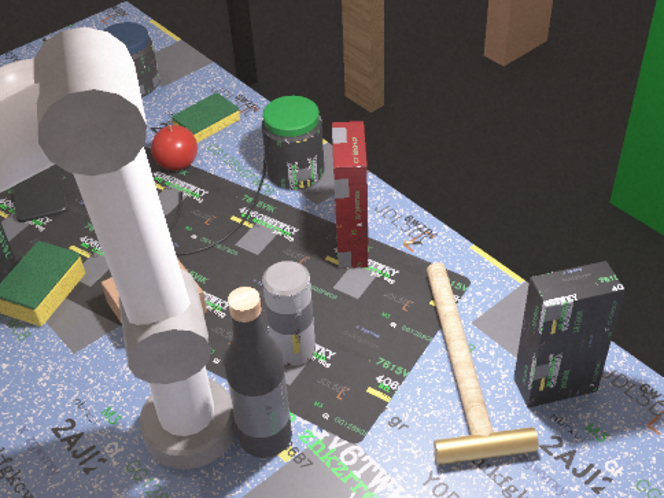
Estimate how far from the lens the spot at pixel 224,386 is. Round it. 111 centimetres
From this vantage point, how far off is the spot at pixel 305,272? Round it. 105 centimetres
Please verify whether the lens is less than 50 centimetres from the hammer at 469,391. no
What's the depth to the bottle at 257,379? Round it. 94 centimetres
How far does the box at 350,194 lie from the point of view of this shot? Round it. 114 centimetres
